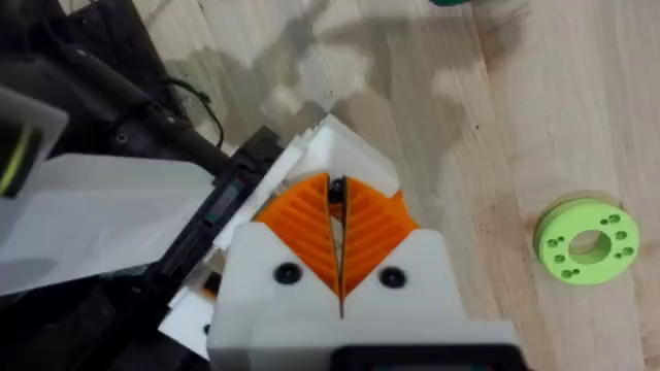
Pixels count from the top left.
How much more distant from the viewpoint is the point at (522, 261) than the point at (625, 102) in centimetres? Digits only.
5.9

How much more distant from the viewpoint is the point at (584, 201) than the point at (86, 113) in centimetres? Digits only.
17.7

How much more distant from the viewpoint is the point at (589, 160) than the point at (2, 135) in centimetres? Digits only.
27.2

From this vantage point, how far off is the point at (541, 150) in centimetres? Digits only.
35.9

Compute the norm of the vector from the point at (625, 102) to the point at (589, 160). Measure in centimetres. Digits only.
5.8

